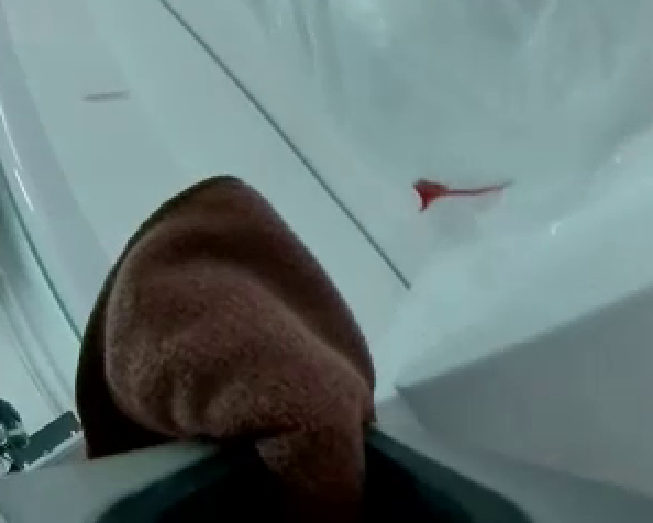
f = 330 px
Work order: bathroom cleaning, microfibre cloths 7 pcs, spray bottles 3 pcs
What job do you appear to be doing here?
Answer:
Probably wiping a white surface clean
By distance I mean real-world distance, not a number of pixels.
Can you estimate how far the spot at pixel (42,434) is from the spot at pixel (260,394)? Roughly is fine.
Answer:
420 centimeters
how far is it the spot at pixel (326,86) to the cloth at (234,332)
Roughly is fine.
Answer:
38 centimeters
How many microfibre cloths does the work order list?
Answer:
The work order lists 7 microfibre cloths.
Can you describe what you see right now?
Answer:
A brown cloth is held in front of a glossy white surface that has a red smear on it.
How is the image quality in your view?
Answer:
Dim, slightly blurry, with a bluish-green tint
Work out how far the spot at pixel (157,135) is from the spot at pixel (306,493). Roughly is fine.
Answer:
68 centimeters
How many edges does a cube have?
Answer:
Twelve edges
